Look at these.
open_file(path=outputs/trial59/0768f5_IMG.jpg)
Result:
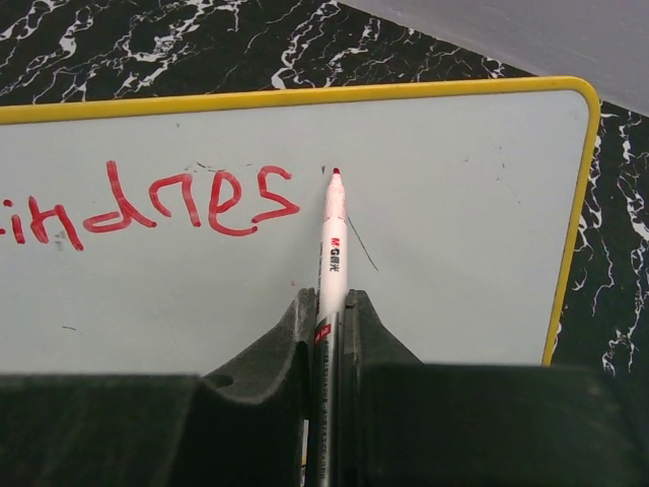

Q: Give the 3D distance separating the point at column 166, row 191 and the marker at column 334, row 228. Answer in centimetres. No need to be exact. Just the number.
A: 7
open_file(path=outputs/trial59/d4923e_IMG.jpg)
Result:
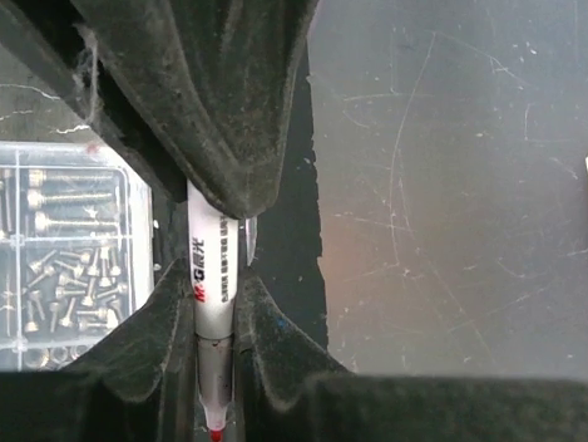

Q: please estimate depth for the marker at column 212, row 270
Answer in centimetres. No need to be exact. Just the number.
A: 11
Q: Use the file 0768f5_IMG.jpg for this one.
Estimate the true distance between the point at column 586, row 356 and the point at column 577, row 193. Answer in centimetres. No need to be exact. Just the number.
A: 18
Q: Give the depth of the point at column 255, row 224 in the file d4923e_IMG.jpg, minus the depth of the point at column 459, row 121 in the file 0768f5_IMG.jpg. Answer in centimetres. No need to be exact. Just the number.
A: 16
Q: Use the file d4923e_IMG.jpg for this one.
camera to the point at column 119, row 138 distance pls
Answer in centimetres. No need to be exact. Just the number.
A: 9
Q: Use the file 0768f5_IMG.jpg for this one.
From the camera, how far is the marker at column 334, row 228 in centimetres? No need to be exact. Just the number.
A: 16
